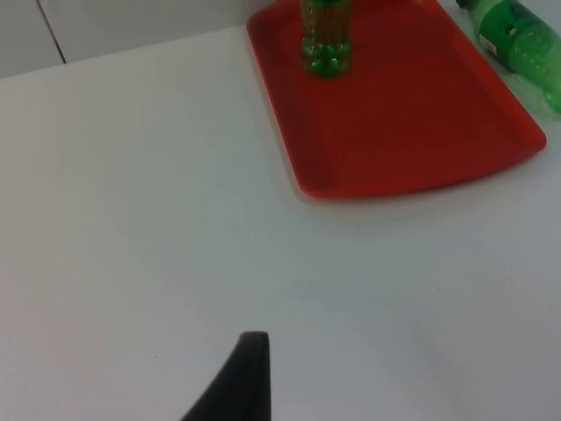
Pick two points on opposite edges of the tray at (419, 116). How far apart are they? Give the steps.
Actual size ≈ 25.9 cm
Edges: (278, 122), (480, 55)
Size in pixels = √((480 − 278)² + (122 − 55)²) = 213 px
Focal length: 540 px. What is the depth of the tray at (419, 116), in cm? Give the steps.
Distance = focal length × actual size / size in pixels = 540 × 25.9 / 213 = 65.7 cm
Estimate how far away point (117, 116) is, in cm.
63.4
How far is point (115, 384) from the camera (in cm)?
42.1
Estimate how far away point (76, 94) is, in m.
0.665
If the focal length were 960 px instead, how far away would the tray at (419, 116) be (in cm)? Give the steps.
Distance = focal length × actual size / size in pixels = 960 × 25.9 / 213 = 116.7 cm
